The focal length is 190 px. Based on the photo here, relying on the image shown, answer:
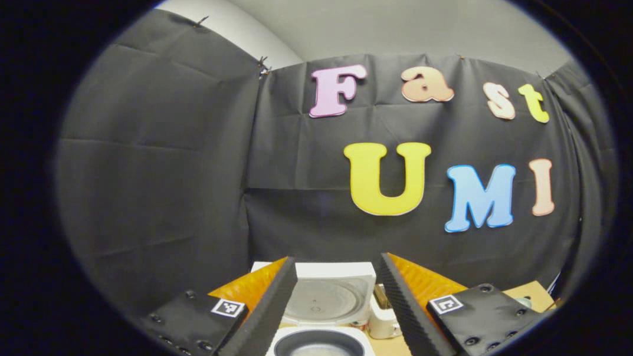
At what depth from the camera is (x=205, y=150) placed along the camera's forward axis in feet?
2.571

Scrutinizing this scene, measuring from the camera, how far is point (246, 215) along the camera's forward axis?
0.966 m

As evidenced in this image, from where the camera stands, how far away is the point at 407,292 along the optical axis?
8.1 cm

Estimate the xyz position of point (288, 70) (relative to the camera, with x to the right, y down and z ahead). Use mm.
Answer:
(-213, -829, 1081)

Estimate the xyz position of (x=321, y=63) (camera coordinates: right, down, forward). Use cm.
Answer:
(1.0, -82.6, 99.8)

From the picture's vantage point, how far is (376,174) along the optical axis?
75.7 centimetres

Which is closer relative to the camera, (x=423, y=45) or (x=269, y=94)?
(x=269, y=94)

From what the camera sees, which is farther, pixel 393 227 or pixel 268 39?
pixel 268 39

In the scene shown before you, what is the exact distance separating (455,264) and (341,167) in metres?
0.754

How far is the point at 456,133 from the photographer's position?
2.100 feet

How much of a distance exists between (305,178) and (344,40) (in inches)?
110.38

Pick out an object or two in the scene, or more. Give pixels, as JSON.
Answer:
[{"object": "white rice cooker", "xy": [323, 339]}]

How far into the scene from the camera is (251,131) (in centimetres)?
105.8

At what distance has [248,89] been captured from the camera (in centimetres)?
102.8

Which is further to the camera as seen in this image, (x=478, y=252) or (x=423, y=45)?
(x=423, y=45)

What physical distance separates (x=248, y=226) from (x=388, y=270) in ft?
3.190

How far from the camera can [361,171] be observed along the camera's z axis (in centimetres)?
78.2

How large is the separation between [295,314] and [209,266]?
0.574m
